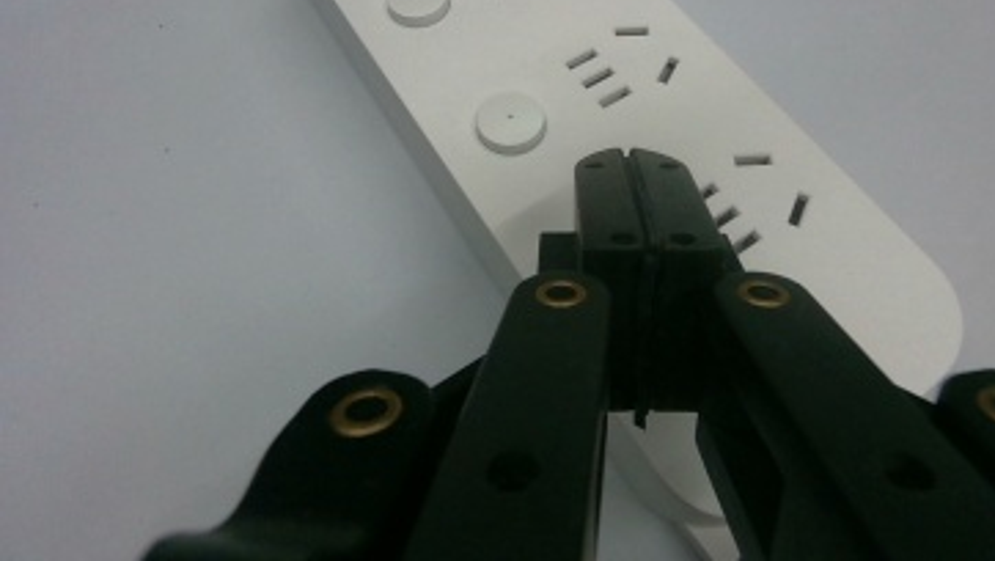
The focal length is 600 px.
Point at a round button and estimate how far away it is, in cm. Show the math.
Pixel: (512, 116)
Edges: (476, 125), (545, 125)
Size in the image = 545 − 476 = 69 px
Physical size ≈ 1.4 cm
Depth = focal length × physical size ÷ size in the image = 600 × 1.4 ÷ 69 = 12.2 cm
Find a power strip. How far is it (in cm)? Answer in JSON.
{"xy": [529, 53], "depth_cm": 13.4}
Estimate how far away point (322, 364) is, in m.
0.133
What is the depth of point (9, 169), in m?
0.154
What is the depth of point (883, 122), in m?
0.168
